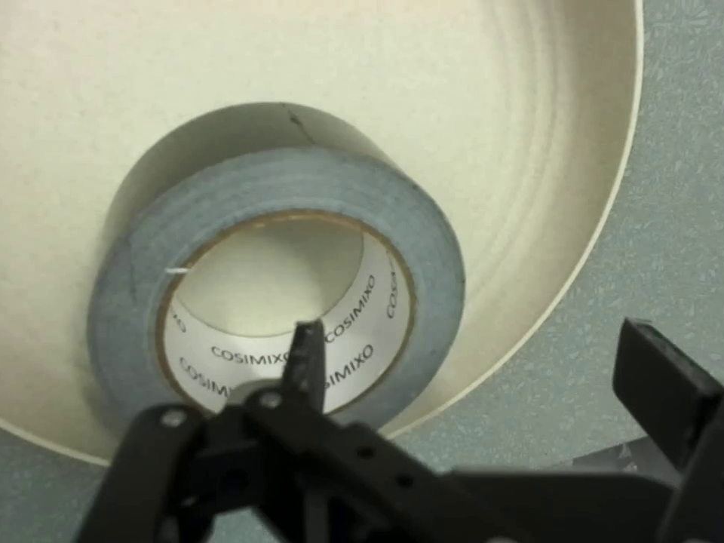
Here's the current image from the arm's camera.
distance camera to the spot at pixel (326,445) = 9.3 centimetres.
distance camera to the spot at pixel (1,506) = 24.1 centimetres.
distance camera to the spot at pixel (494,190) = 22.9 centimetres.
